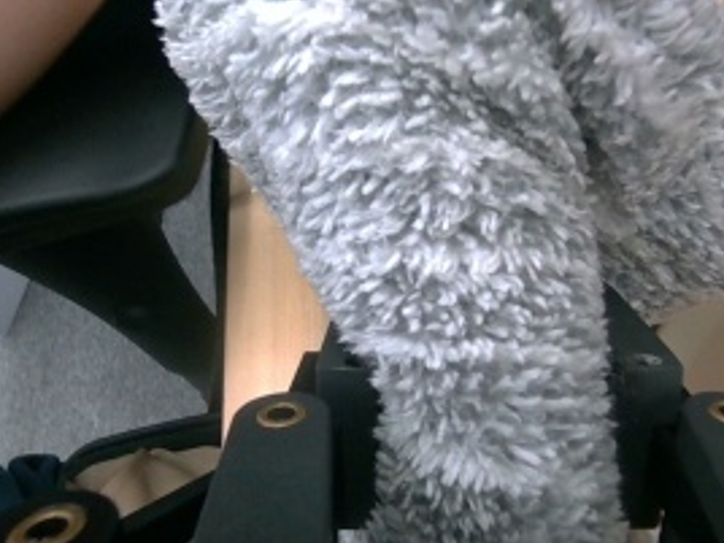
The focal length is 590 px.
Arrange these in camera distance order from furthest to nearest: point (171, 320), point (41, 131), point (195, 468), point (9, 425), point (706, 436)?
point (9, 425) > point (171, 320) > point (195, 468) > point (41, 131) > point (706, 436)

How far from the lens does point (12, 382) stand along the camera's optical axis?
128.8 cm

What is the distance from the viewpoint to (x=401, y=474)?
0.248 feet

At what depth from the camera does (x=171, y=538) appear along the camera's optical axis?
0.069 meters

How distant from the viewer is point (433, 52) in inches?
2.64

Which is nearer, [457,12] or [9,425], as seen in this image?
[457,12]

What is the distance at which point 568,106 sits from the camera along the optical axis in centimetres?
7.2

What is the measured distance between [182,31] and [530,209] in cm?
4.8

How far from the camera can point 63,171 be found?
0.789 ft

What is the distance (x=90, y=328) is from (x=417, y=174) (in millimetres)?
1339

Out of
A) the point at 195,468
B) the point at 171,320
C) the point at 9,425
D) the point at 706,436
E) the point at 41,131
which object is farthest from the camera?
the point at 9,425

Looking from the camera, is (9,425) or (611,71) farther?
(9,425)

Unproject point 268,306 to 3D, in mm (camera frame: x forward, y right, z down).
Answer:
(312, -48, 19)

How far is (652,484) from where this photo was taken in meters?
0.074

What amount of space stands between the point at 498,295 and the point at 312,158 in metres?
0.028

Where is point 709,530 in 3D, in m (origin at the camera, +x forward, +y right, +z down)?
(0.058, 0.037, 0.028)

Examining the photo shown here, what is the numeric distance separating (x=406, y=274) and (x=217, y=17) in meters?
0.038

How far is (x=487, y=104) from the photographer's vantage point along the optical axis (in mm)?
69

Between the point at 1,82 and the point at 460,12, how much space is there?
22.3cm

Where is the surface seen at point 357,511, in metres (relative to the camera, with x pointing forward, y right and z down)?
(0.081, 0.000, 0.033)

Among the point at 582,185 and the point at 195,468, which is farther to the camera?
the point at 195,468

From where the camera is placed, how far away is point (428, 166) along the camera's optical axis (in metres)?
0.069
